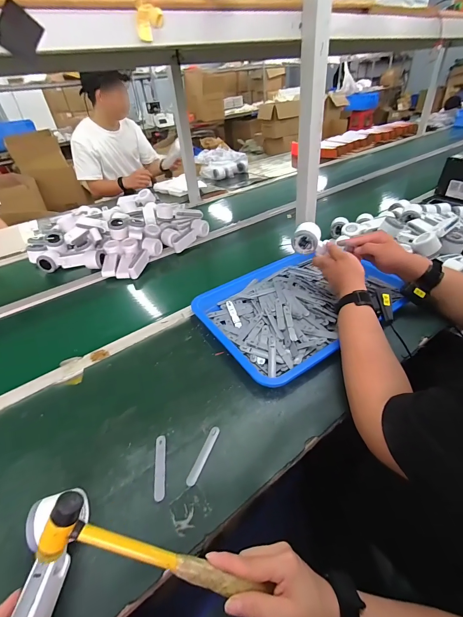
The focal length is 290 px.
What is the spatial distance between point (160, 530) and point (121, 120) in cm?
195.0

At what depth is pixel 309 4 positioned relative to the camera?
22.14 inches

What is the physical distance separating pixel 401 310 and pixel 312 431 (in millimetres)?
351

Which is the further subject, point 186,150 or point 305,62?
point 186,150

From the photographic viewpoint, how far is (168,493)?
41.9 centimetres

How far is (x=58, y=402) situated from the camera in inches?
22.19

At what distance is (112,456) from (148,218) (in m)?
0.859

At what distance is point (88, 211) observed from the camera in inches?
50.07

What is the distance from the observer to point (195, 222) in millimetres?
1048

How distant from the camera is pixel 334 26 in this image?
0.883 metres

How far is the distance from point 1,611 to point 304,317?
1.957ft

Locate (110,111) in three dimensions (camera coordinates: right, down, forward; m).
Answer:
(-0.636, -1.044, 1.605)

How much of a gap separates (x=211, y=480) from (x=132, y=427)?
178 mm

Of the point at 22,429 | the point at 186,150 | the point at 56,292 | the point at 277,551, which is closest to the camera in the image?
the point at 277,551

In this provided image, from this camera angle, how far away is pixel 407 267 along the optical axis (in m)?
0.624

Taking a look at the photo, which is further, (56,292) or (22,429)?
(56,292)

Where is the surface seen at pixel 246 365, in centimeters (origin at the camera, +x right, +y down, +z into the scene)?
(3.1, 10.9, 54.5)

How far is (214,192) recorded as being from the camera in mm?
1419

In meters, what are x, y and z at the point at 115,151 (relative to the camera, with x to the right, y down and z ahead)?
(-0.647, -0.880, 1.695)

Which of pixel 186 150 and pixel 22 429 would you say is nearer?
pixel 22 429

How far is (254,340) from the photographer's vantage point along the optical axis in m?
0.602

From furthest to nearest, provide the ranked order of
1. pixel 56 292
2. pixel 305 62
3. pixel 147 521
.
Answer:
pixel 56 292 > pixel 305 62 > pixel 147 521

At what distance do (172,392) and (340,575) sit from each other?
0.371 m
